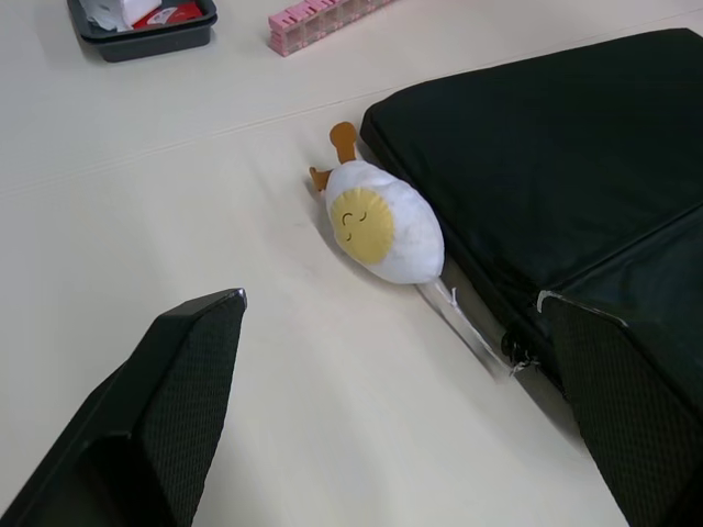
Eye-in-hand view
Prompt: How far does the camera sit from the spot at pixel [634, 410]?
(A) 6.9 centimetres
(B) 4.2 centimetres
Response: A

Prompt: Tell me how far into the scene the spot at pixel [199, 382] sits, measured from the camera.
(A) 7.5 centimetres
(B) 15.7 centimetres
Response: A

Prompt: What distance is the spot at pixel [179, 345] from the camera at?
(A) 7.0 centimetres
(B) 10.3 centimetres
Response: A

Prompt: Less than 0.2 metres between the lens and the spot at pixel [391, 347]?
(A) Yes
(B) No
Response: B

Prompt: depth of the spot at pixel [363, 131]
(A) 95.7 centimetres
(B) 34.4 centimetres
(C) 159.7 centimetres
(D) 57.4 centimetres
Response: B

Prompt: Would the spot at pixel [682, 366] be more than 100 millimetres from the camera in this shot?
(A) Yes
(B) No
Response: B

